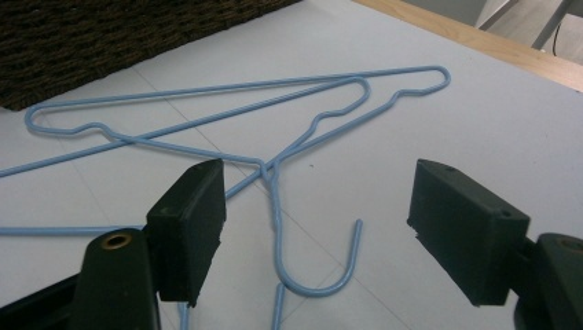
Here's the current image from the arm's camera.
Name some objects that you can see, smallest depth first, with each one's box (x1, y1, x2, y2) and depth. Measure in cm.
blue wire hanger: [0, 66, 451, 329]; 22.9 cm
brown wicker basket: [0, 0, 298, 110]; 26.0 cm

